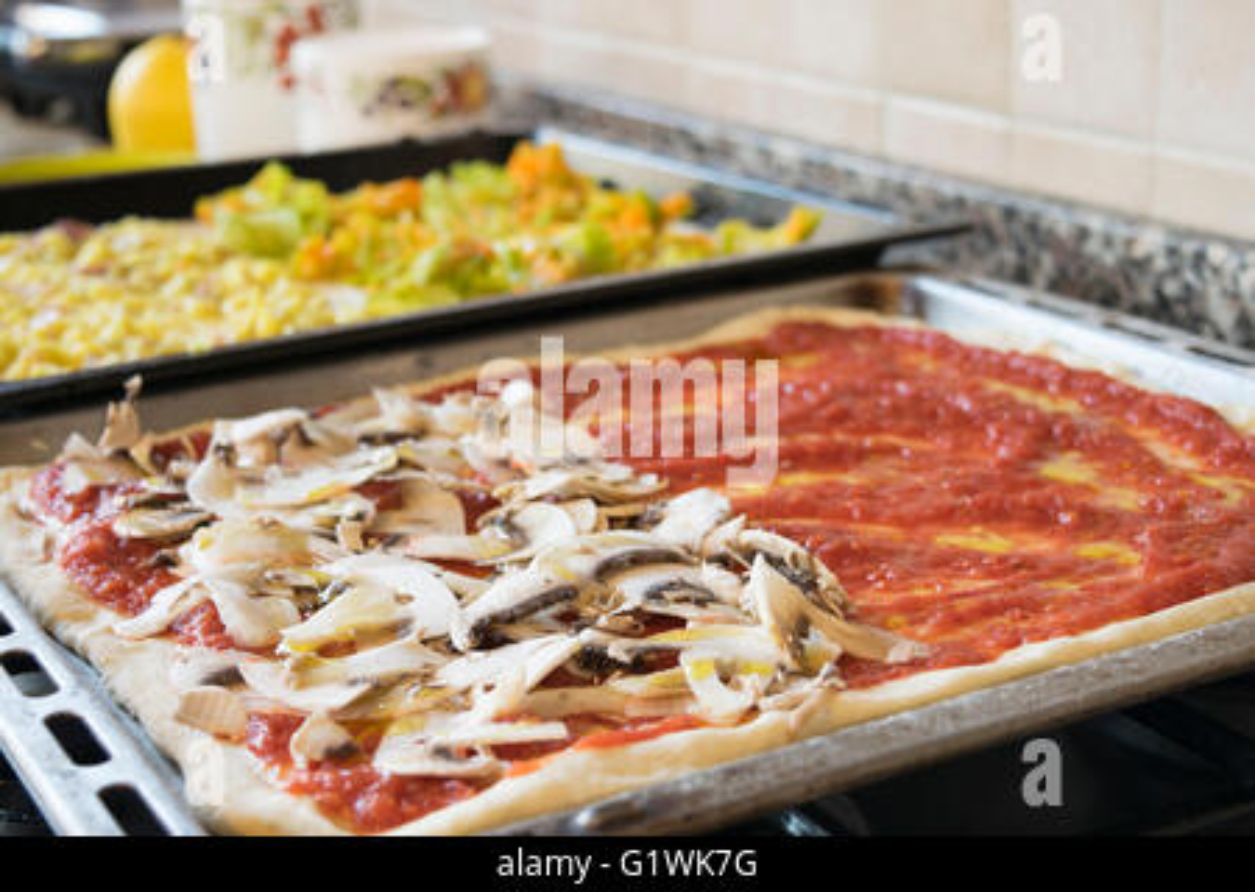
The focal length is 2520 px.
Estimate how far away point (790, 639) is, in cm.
86.7
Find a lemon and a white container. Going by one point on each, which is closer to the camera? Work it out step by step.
Lemon: pixel (151, 98), depth: about 158.2 cm
White container: pixel (391, 85), depth: about 140.8 cm
Depths: 140.8 < 158.2
Answer: white container
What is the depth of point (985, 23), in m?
1.179
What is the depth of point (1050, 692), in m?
0.836
